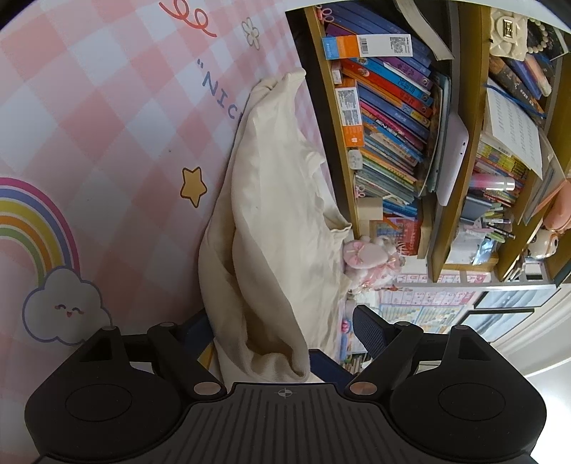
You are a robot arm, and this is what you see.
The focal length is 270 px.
From the camera's viewpoint, is the surface at column 288, row 400 closer in than the surface at column 314, row 286? Answer: yes
Could you check if the surface at column 377, row 457 is closer to the camera than 0.065 m? Answer: yes
Which of the two, the surface at column 289, row 84 or the surface at column 230, row 283, is further from the camera? Answer: the surface at column 289, row 84
Is it the surface at column 121, row 79 or the surface at column 209, row 288 that's closer to the camera? Answer: the surface at column 121, row 79
